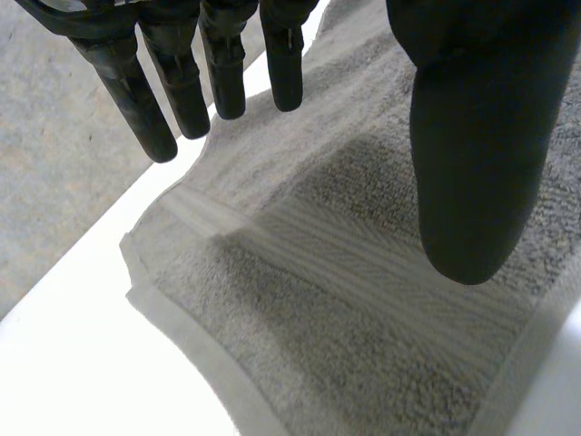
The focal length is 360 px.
Input: The surface at (81, 74) — depth? (in inches)
Output: 22.0 inches
Input: What depth would a depth sensor at the camera report for the surface at (52, 298)? (in inches)
Output: 19.4 inches
Input: Tell me the distance between the surface at (81, 74) and the surface at (151, 81). (in inches)
Output: 4.1 inches
Input: What depth would a depth sensor at the camera report for the surface at (84, 256)? (in inches)
Output: 20.8 inches
